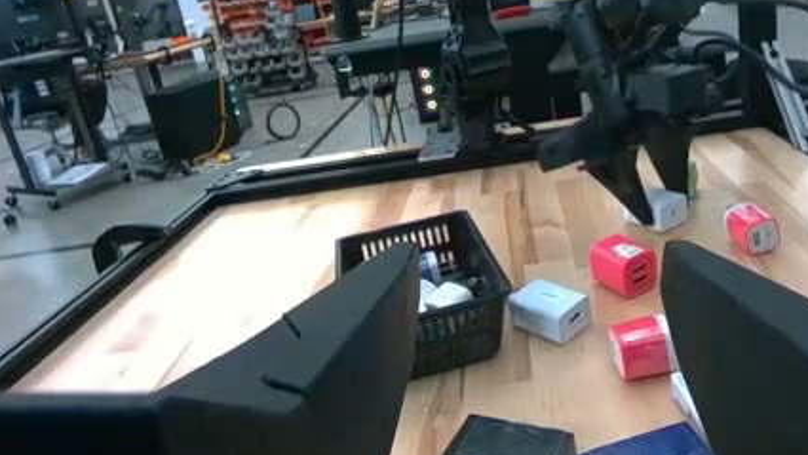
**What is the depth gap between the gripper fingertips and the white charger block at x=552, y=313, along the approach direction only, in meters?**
Around 0.258 meters forward.

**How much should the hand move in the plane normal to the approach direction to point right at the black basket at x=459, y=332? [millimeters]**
The sideways and vertical offset from the gripper's axis to the black basket at x=459, y=332 is 30 millimeters to the left and 183 millimeters down.

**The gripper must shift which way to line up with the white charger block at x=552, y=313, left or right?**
Right.

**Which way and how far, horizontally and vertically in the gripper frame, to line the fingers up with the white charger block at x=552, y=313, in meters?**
Move 0.032 meters to the right and 0.185 meters down.

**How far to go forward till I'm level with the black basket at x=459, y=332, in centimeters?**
23.4 centimeters or so.

